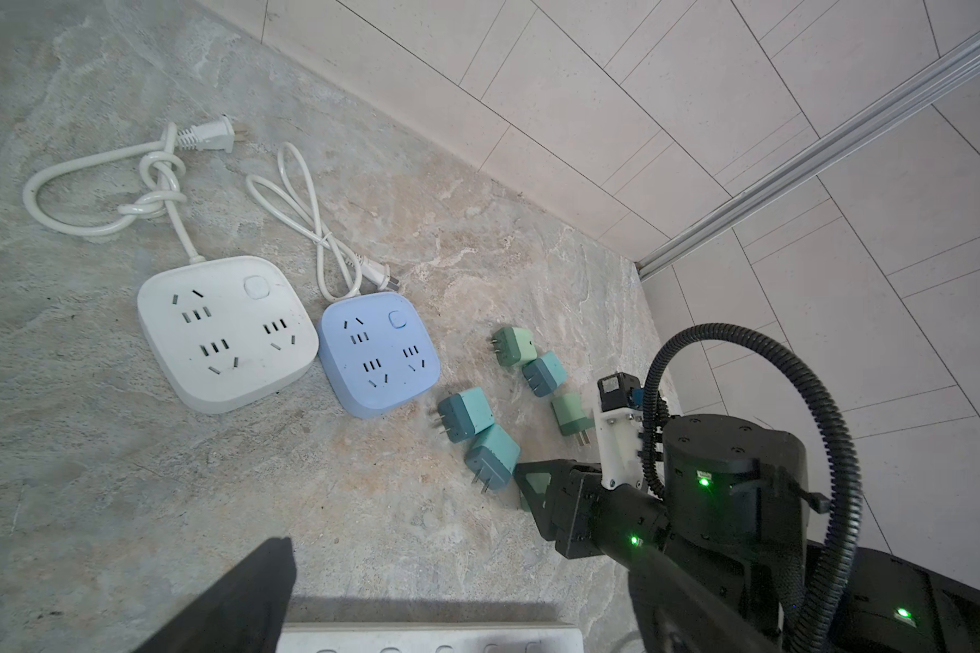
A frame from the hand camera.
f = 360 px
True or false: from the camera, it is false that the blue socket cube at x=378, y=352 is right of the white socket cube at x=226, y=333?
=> false
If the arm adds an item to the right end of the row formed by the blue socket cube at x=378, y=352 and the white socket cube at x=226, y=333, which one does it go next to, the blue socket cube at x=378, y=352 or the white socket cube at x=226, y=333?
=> the blue socket cube
